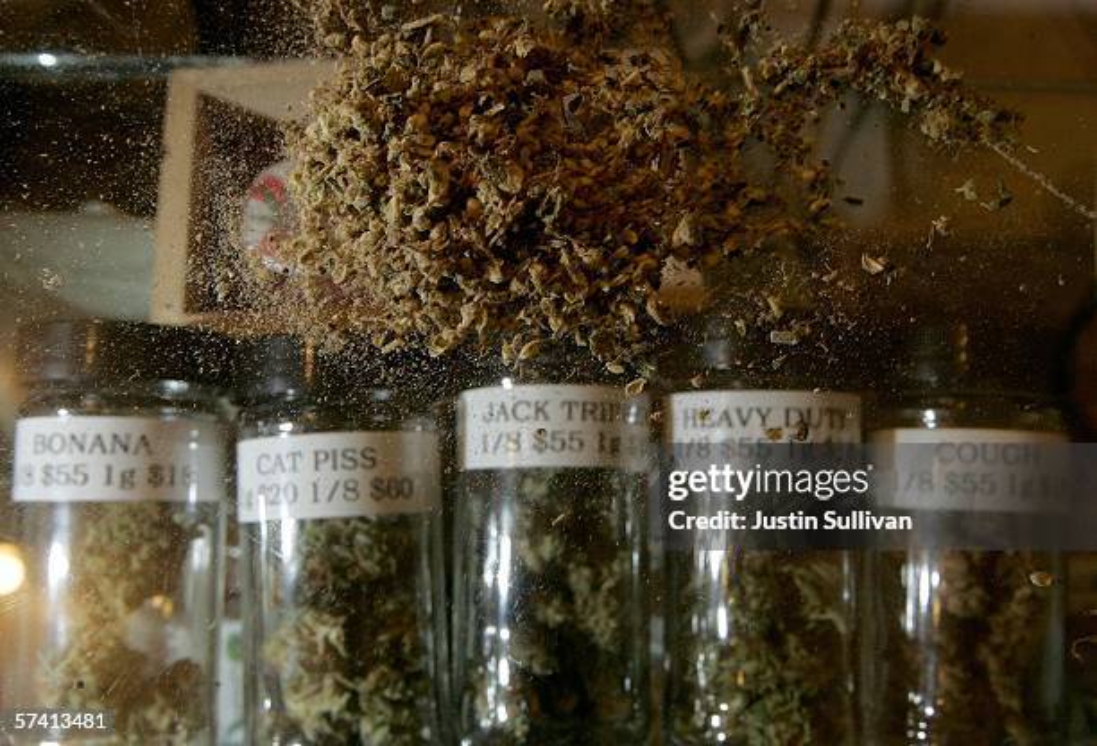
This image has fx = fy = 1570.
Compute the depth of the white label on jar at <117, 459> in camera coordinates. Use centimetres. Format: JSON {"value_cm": 57.4}
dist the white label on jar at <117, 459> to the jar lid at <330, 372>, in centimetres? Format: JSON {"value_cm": 8.4}
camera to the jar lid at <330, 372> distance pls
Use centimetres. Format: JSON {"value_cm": 59.0}
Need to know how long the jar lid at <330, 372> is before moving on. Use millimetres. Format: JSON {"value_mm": 76}
